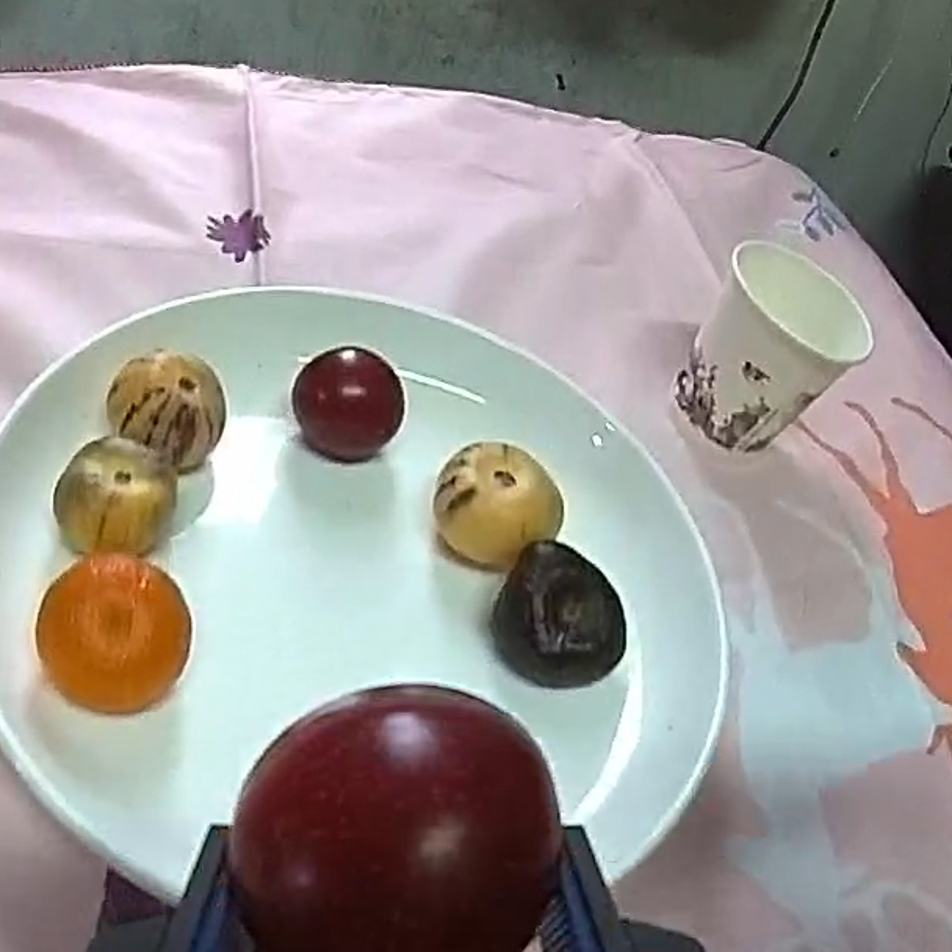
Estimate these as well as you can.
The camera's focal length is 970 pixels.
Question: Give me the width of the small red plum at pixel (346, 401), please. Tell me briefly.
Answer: Looks like 4.2 cm.

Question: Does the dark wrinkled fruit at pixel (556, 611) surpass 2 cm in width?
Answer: yes

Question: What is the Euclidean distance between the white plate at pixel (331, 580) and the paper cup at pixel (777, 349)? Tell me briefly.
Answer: About 20.6 cm.

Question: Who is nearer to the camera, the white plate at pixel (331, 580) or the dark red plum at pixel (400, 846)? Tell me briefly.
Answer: Should be the dark red plum.

